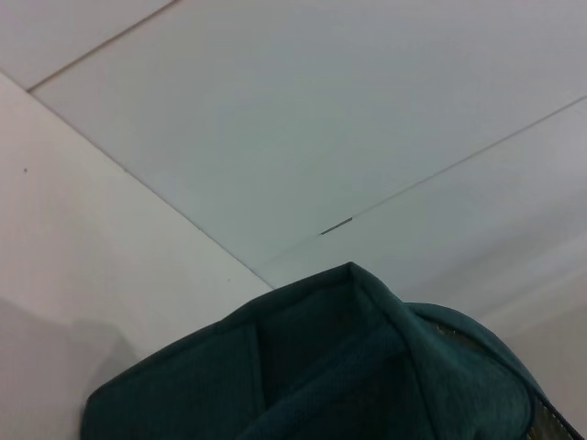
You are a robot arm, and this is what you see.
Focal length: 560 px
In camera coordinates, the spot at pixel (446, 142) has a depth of 61.3 cm.
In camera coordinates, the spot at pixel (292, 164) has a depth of 55.1 cm.
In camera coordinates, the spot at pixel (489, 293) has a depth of 113.4 cm.
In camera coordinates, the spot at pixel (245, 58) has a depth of 42.4 cm.
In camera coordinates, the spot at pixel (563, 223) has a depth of 93.7 cm.
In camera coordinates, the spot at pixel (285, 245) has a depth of 68.2 cm.
